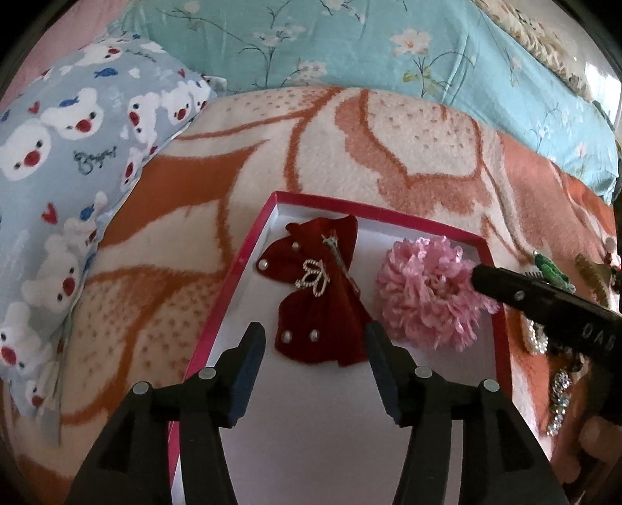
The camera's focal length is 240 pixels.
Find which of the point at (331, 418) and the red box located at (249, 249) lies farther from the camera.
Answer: The red box located at (249, 249)
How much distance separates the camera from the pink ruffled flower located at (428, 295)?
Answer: Around 14.9 centimetres
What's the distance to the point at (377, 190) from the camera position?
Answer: Around 25.1 centimetres
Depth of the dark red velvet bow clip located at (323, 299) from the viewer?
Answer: Around 16.3 centimetres
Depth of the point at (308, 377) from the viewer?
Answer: Around 14.5 centimetres
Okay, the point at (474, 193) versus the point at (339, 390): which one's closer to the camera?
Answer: The point at (339, 390)
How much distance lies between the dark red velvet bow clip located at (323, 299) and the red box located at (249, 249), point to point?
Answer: Around 6.9 centimetres
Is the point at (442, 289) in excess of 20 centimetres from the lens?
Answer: No
